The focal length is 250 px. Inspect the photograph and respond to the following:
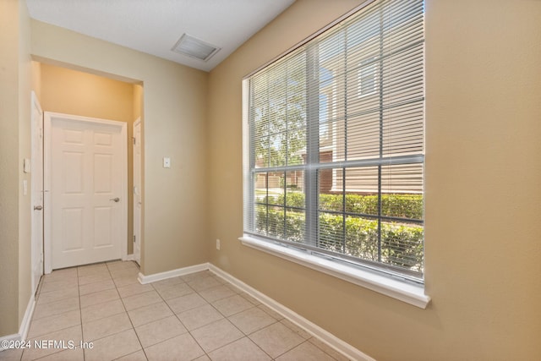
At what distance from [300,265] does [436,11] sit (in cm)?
180

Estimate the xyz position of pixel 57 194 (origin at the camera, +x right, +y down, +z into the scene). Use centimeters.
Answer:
(-274, 19, 328)

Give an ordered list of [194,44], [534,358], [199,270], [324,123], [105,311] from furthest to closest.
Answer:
[199,270] → [194,44] → [105,311] → [324,123] → [534,358]

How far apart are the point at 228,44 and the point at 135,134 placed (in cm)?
196

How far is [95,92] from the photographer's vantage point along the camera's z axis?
3492 millimetres

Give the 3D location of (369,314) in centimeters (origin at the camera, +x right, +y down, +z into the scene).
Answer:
(61, 82, 155)

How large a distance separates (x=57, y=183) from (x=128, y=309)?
2.09 meters

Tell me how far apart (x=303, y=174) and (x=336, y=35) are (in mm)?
1040

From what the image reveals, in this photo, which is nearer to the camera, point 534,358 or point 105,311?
point 534,358

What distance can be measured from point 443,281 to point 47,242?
415 cm

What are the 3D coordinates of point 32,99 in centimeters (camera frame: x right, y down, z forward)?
(-221, -75, 236)

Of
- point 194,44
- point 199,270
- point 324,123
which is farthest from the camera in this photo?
point 199,270

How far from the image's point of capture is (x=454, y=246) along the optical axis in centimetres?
123

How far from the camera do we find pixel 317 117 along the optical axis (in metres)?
1.93

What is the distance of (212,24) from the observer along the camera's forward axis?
233cm

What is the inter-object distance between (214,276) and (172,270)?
516 mm

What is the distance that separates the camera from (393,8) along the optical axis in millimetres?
1497

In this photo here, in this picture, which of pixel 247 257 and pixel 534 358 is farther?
pixel 247 257

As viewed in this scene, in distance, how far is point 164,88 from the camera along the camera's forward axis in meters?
3.01

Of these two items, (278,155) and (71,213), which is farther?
(71,213)

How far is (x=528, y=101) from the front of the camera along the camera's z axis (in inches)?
40.7

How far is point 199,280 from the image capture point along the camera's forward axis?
2.97m

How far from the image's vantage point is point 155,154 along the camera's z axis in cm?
295
